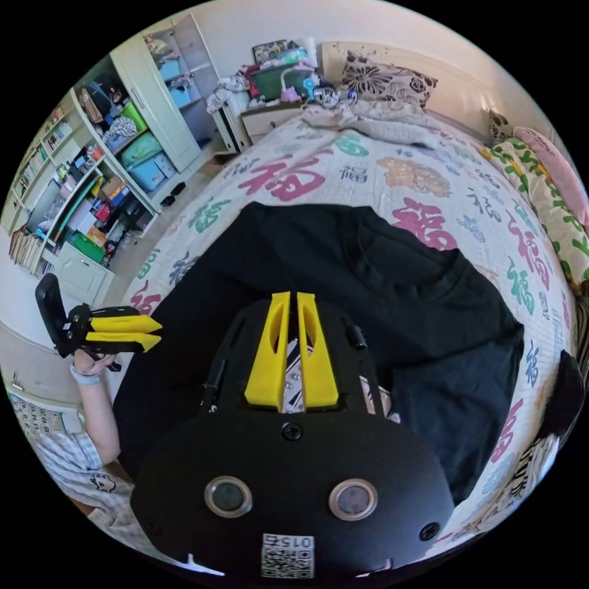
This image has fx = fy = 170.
Operator: 220mm: is the point at (210, 218) farther than that from the camera? Yes or no?
Robot: Yes.
Operator: What's the depth of the point at (223, 217) in this frame?
Robot: Roughly 345mm.
Operator: Would the point at (389, 342) be more than 400mm from the camera in this shot? Yes or no?
Robot: No.
Operator: Say the depth of the point at (271, 266).
Robot: Roughly 258mm.
Operator: how far the point at (440, 387) from the point at (210, 218)
Robot: Roughly 541mm.
Operator: the point at (202, 172) vs the point at (440, 387), which is further away
Robot: The point at (202, 172).
Operator: How far does the point at (348, 423) sit from the point at (271, 266)?
Robot: Roughly 237mm.
Operator: depth of the point at (348, 423)
Robot: Roughly 46mm.
